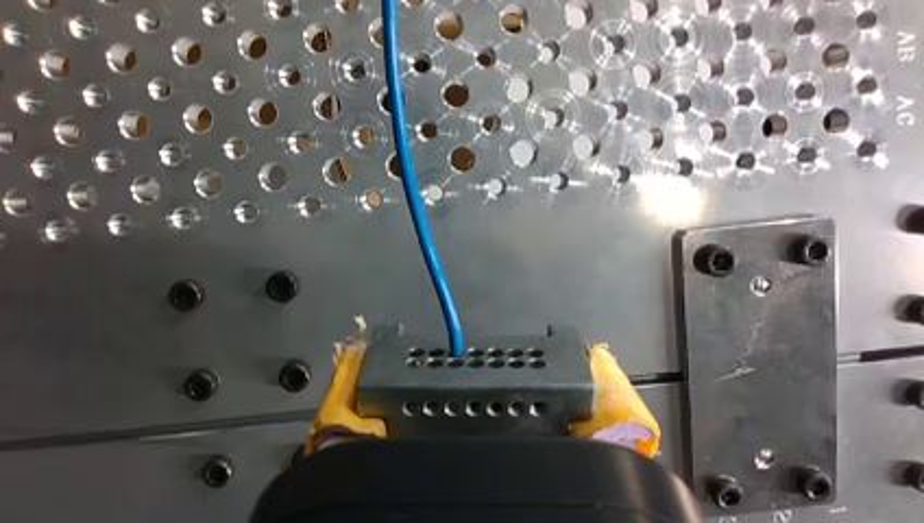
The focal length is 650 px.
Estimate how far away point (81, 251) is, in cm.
20.9
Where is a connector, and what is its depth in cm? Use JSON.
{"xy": [473, 378], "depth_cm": 11.2}
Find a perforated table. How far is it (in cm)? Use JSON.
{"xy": [140, 249], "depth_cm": 21.0}
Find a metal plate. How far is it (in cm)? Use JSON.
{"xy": [755, 360], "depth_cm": 21.9}
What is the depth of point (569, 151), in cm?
20.9
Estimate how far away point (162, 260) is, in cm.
21.1
